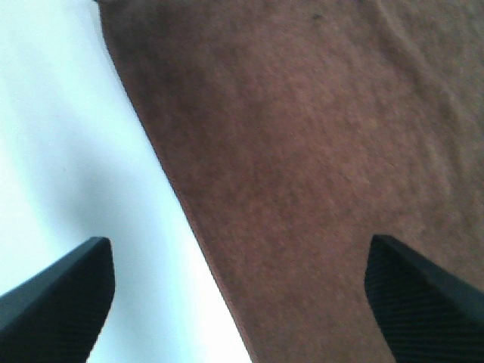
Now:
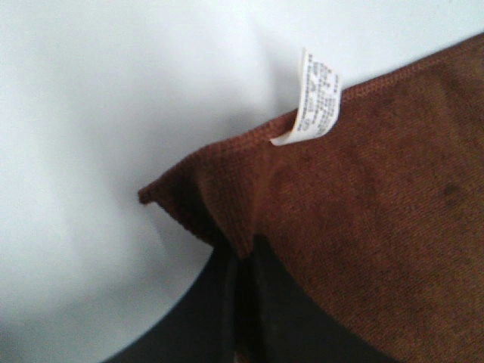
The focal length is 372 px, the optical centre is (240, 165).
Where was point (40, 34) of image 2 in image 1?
out of view
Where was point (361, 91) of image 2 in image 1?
out of view
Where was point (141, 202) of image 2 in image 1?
out of view
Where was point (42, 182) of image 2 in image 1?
out of view
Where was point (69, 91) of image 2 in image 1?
out of view
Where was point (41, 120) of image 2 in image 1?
out of view
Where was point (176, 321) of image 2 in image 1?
on the gripper
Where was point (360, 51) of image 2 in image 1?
out of view
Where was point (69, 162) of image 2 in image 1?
out of view
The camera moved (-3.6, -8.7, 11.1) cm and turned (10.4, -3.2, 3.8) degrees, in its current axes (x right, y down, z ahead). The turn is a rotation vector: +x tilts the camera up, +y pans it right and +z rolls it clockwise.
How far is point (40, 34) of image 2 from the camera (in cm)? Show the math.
Same point in image 1: out of view, so can't triangulate
Estimated depth ≈ 14.2 cm
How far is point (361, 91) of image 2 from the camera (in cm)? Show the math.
Same point in image 1: out of view, so can't triangulate
Estimated depth ≈ 16.9 cm
